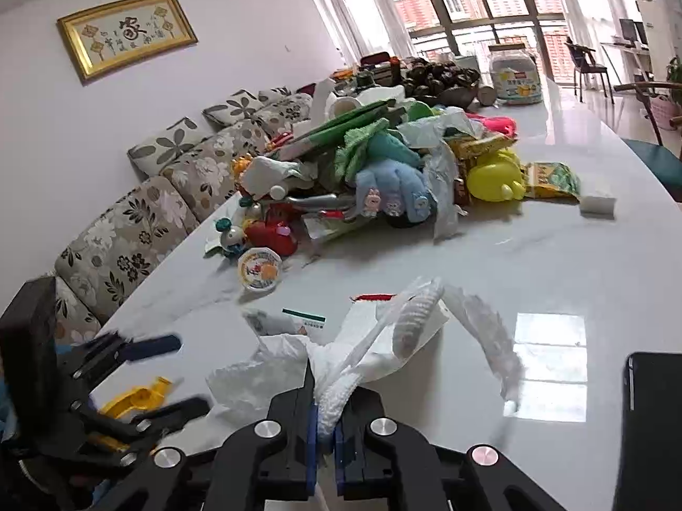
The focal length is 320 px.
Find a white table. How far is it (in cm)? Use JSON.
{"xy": [586, 259], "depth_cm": 19.1}
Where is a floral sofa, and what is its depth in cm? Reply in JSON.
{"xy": [140, 217], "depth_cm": 138.2}
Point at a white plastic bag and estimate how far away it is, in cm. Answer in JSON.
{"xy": [376, 343], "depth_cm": 11.3}
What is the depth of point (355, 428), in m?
0.086
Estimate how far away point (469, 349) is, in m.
0.188
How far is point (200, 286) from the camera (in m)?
0.411
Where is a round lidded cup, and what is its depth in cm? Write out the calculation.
Position in the image: (259, 272)
Edge pixels: (259, 248), (259, 292)
Size in the image = 292 - 248 = 44 px
Real size ≈ 4.8 cm
Depth = focal length · real size / size in the image = 320 · 4.8 / 44 = 34.9 cm
